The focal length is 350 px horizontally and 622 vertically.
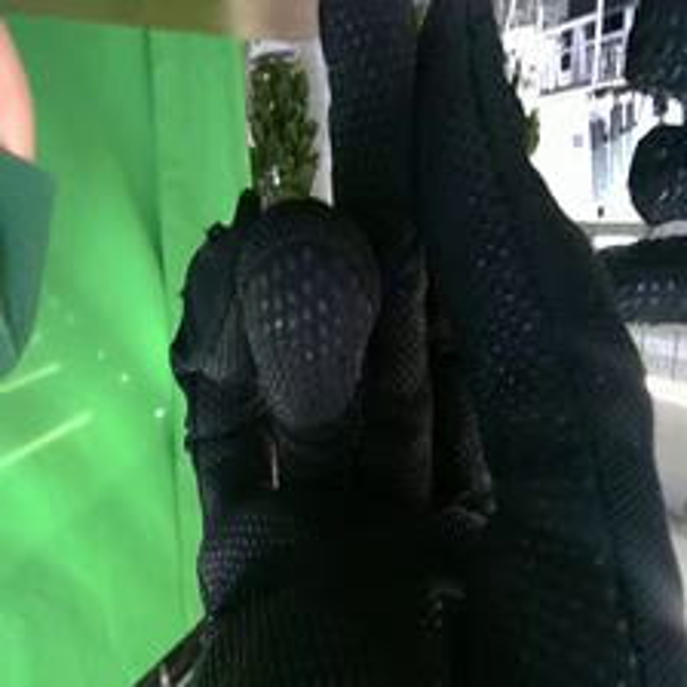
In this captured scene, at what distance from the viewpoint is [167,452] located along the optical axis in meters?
1.178

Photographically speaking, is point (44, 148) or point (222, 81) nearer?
point (44, 148)

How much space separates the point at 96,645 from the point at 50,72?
3.007ft

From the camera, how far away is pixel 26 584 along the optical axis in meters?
0.903

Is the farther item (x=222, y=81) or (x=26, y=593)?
(x=222, y=81)

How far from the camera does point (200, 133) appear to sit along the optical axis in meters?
1.171

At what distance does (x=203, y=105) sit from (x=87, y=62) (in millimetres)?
333

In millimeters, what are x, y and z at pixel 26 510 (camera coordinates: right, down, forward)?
(-834, 249, 893)

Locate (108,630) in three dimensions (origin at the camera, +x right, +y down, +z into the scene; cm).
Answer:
(-74.2, 50.8, 106.8)

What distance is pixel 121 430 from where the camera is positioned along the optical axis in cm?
105.9

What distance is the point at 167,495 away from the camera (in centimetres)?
119.1

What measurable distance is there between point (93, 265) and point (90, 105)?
0.786 ft

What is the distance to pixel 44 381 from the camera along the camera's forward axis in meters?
0.899

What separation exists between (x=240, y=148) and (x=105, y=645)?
103.0cm

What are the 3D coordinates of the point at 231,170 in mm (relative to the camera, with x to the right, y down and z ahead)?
(-427, -354, 1277)

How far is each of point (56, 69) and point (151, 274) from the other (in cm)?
36.2

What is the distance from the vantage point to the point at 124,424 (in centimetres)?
106.5

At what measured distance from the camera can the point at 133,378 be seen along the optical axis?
1.069 metres

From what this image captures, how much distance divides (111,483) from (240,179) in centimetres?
71.6

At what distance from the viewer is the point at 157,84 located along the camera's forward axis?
41.58 inches

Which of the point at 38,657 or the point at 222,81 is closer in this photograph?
the point at 38,657
